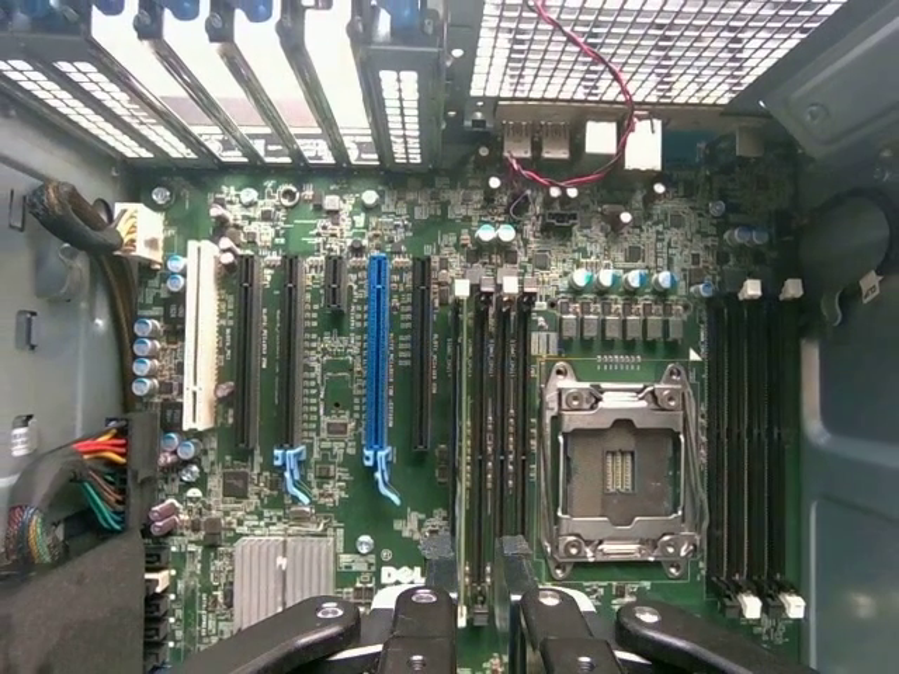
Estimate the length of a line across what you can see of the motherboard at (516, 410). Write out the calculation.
Actual size ≈ 30.9 cm
Endpoints: (163, 431), (797, 395)
Size in pixels = √((797 - 163)² + (431 - 395)²) = 635 px
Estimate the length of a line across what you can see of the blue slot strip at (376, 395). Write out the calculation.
Actual size ≈ 10.9 cm
Endpoints: (370, 259), (382, 494)
Size in pixels = √((382 - 370)² + (494 - 259)²) = 235 px
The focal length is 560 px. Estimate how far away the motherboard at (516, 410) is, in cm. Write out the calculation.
Distance from the camera = focal length · actual size / size in pixels = 560 · 30.9 / 635 = 27.3 cm
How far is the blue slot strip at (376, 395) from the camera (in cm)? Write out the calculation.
Distance from the camera = focal length · actual size / size in pixels = 560 · 10.9 / 235 = 26.0 cm
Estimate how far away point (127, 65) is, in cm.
17.5
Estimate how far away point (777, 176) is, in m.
0.277
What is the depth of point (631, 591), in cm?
26.7
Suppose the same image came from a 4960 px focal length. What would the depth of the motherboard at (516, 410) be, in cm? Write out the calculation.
Distance from the camera = focal length · actual size / size in pixels = 4960 · 30.9 / 635 = 241.4 cm
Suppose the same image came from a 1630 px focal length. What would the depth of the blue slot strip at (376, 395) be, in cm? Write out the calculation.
Distance from the camera = focal length · actual size / size in pixels = 1630 · 10.9 / 235 = 75.6 cm
